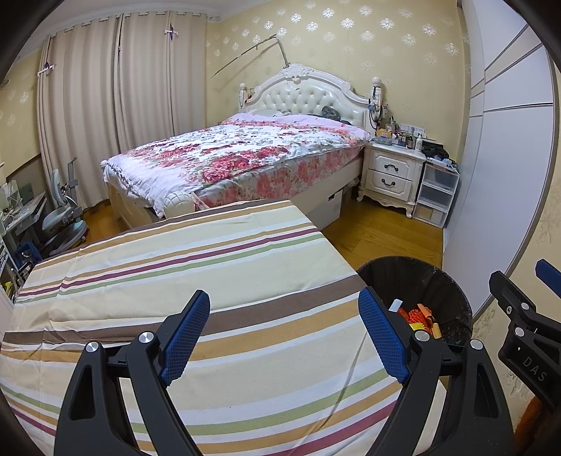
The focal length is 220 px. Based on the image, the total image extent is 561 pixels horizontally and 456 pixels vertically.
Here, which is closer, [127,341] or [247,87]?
[127,341]

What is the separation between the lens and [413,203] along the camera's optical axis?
158.1cm

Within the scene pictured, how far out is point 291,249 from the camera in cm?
34.4

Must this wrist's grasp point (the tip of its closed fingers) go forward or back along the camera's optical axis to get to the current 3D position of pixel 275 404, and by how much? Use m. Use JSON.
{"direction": "forward", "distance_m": 0.027}

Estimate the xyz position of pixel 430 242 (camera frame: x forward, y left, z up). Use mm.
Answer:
(1365, -1125, -55)

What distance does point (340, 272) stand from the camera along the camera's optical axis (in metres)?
0.298

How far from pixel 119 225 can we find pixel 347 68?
2.800 m

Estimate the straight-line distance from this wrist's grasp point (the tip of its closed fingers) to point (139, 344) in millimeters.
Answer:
89

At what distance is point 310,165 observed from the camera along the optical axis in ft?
3.485

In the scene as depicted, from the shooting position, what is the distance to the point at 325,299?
26.2 centimetres

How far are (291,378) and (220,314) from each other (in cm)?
11.7

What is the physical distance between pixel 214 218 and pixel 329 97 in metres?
2.100

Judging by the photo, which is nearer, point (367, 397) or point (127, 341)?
point (367, 397)

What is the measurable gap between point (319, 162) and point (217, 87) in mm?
2727

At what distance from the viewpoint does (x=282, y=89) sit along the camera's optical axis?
6.955ft

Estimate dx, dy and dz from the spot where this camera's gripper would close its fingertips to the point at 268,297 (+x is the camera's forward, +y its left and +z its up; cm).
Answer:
(13.7, 1.9, -4.4)

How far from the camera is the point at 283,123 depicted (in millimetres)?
1788

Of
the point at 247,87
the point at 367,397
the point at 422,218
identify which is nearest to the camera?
the point at 367,397

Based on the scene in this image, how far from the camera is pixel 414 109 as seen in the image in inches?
59.09

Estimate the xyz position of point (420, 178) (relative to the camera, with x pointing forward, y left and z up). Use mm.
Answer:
(1475, -1131, 470)

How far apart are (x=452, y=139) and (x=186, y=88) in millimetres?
3295

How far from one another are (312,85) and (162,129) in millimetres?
1992

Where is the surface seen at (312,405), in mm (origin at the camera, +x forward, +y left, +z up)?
(155, -27, -160)

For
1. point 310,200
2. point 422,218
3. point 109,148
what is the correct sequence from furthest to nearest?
point 109,148 → point 422,218 → point 310,200

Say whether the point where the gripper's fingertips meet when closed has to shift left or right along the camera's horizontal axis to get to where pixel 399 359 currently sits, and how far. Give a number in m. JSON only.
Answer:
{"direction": "right", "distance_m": 0.043}

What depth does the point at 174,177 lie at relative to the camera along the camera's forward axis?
0.632m

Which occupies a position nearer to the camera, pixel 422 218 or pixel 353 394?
pixel 353 394
